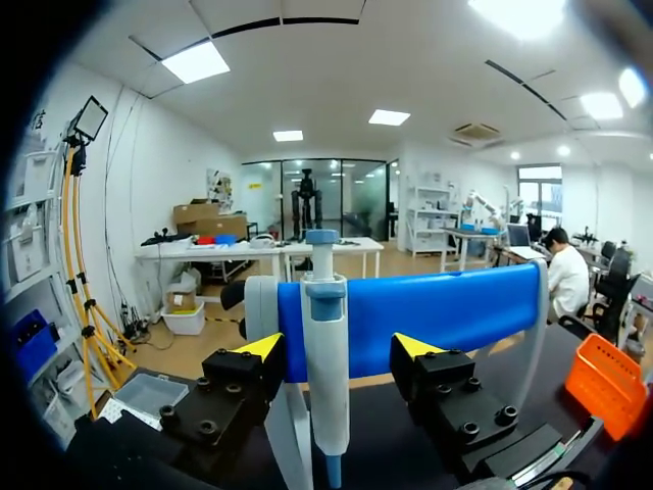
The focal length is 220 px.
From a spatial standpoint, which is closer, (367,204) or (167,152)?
(167,152)

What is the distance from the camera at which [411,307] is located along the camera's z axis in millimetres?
138

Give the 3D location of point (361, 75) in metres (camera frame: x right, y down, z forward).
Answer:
(0.280, -2.097, 1.856)

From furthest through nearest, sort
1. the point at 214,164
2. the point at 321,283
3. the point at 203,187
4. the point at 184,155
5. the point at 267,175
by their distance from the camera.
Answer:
the point at 267,175 > the point at 214,164 > the point at 203,187 > the point at 184,155 > the point at 321,283

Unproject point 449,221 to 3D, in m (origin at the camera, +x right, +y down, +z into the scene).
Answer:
(2.502, -0.776, 4.358)

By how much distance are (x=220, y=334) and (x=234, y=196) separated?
4.077 meters

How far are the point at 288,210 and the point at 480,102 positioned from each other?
16.474 ft

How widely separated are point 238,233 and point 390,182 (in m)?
4.256

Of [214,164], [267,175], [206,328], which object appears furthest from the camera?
[267,175]

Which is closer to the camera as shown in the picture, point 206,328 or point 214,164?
point 206,328

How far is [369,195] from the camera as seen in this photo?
18.710ft

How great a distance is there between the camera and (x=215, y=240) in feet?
5.573

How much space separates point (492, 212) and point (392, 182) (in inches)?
150.56

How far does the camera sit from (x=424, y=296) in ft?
0.459

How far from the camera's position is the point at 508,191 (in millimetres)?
2130

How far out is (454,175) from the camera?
4.190 m

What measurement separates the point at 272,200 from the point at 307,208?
303.7 centimetres

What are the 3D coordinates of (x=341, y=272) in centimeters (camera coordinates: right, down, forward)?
(6.1, 26.0, 344.8)

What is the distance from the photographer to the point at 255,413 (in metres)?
0.064

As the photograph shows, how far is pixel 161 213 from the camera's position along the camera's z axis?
2130 mm

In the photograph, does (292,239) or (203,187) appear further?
(203,187)

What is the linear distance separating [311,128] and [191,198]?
2.617 meters

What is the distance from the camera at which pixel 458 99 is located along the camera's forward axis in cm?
200.3
